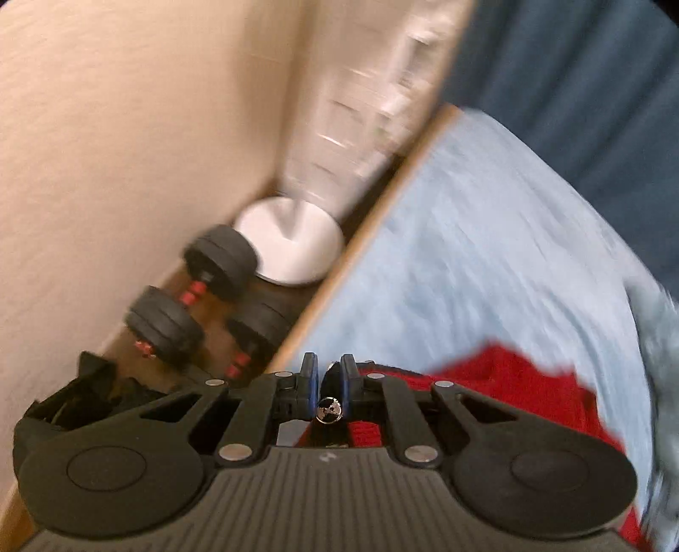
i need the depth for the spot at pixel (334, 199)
~1035 millimeters

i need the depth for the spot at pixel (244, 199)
~937 millimeters

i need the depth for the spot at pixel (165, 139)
~489 millimeters

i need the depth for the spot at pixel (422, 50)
~766 millimeters

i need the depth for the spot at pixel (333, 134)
~842 millimeters

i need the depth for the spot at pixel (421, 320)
~446 millimeters

